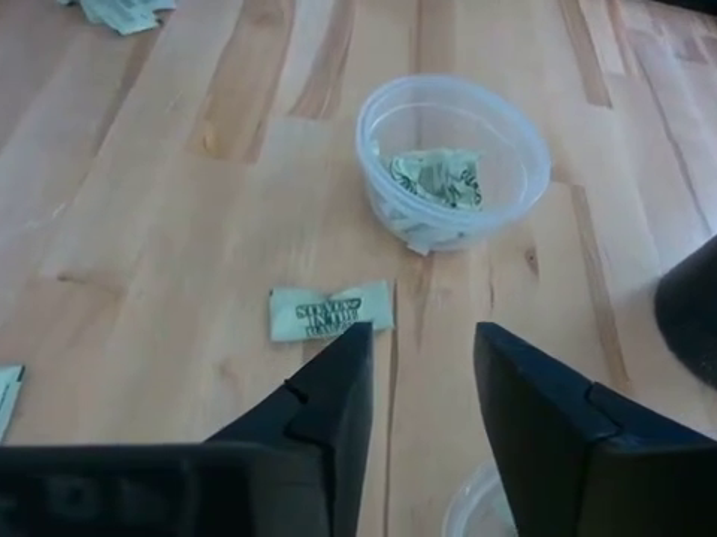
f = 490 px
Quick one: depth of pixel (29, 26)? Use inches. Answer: approximately 12.9 inches
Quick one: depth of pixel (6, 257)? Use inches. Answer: approximately 9.5 inches
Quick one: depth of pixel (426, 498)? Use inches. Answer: approximately 8.2 inches
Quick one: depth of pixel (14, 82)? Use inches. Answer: approximately 11.8 inches
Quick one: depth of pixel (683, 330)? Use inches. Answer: approximately 10.2 inches
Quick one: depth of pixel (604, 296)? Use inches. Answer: approximately 11.1 inches
